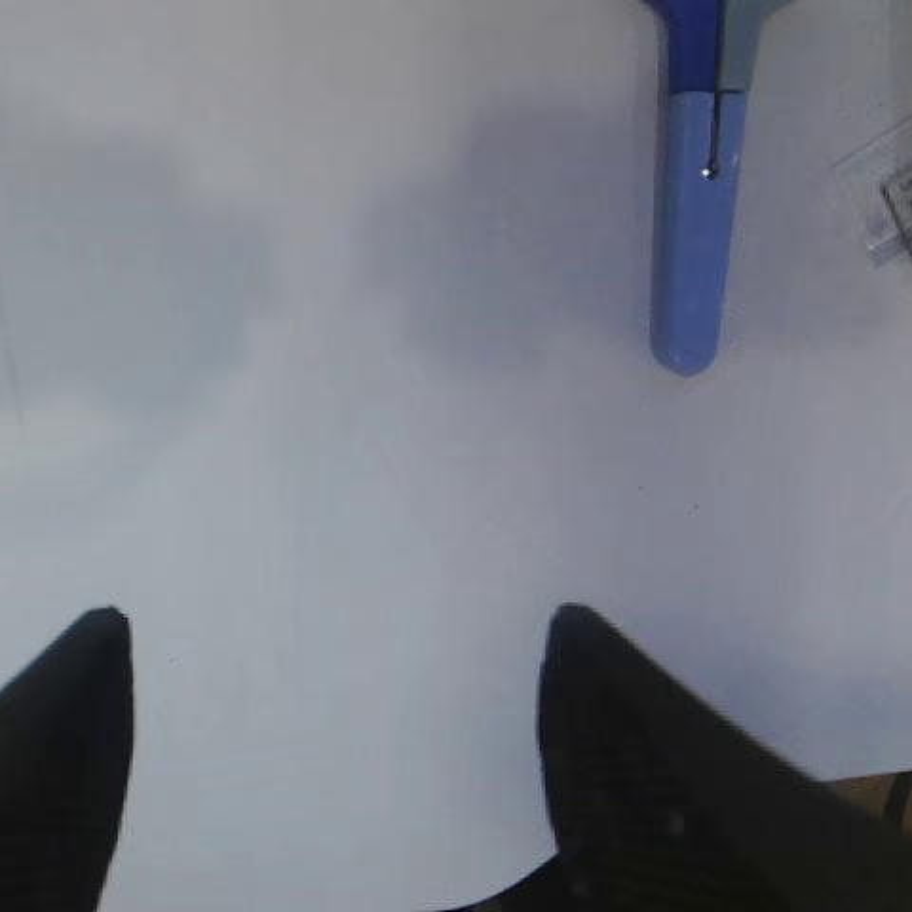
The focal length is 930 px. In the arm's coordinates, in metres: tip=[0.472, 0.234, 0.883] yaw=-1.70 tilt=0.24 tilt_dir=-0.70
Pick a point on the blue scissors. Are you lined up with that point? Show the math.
Blue scissors: pixel (709, 33)
Spot straight below the gripper: (272, 472)
Offset right in the image ≈ 0.103 m
Offset up in the image ≈ 0.106 m
Image right, in the arm's axes = (cos(yaw), sin(yaw)) = (cos(-1.70), sin(-1.70)) = (-0.129, -0.992)
Image up, in the arm's axes = (-sin(yaw), cos(yaw)) = (0.992, -0.129)
Move = offset right × image right + offset up × image up = 0.103 × (-0.129, -0.992) + 0.106 × (0.992, -0.129) = (0.092, -0.116) m
Goal = tip + move = (0.472, 0.234) + (0.092, -0.116) = (0.564, 0.118) m
Distance to move = √(0.092² + (-0.116)²) = 0.148 m
Lined up (within 0.02 m)? 0.148 ≥ 0.02, so no
